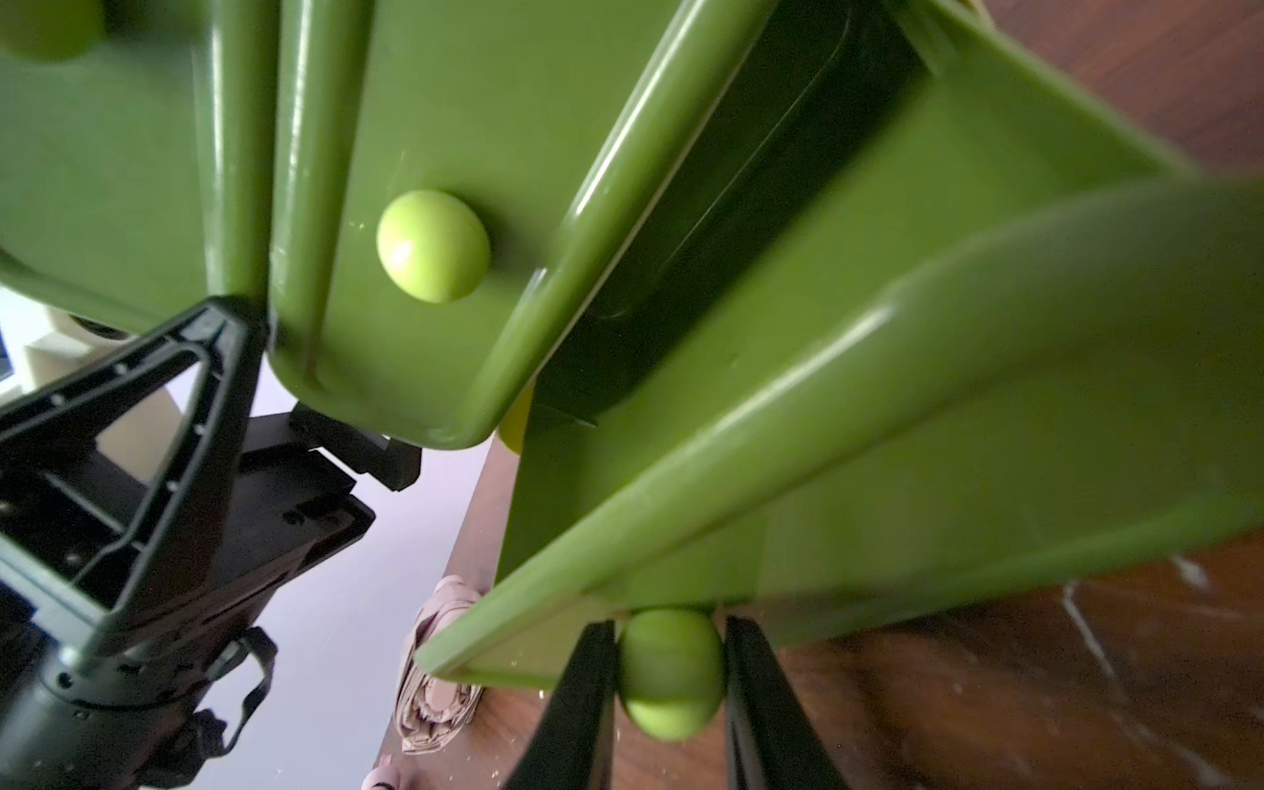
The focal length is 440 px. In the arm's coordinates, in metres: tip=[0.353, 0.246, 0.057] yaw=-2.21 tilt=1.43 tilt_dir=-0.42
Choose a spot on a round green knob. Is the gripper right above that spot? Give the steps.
Round green knob: pixel (432, 237)
Where the gripper would land: (644, 648)
Offset right in the picture ≈ 0.028 m, ignoring height (the point only appears left of the landing spot because of the viewpoint)
Offset up in the picture ≈ 0.051 m
Picture right, in the arm's axes = (cos(yaw), sin(yaw)) = (cos(-2.21), sin(-2.21)) = (-0.597, -0.803)
Picture up, in the arm's axes = (-sin(yaw), cos(yaw)) = (0.803, -0.597)
Move = offset right · picture right + offset up · picture up = 0.028 · (-0.597, -0.803) + 0.051 · (0.803, -0.597) = (0.024, -0.053) m
New position = tip + move = (0.353, 0.246) + (0.024, -0.053) = (0.377, 0.193) m
Length of the move = √(0.024² + (-0.053)²) = 0.058 m
Lined up (within 0.02 m)? 0.058 ≥ 0.02, so no
